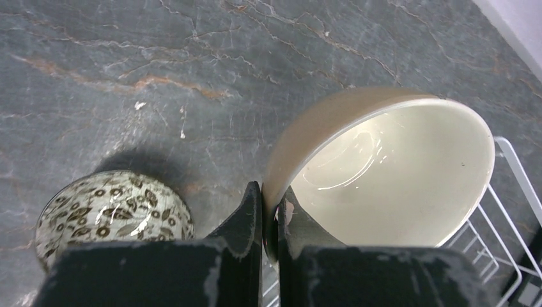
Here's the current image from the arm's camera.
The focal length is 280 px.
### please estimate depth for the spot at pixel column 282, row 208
4.1 in.

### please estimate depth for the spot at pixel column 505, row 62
14.7 in.

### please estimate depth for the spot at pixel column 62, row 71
9.4 in.

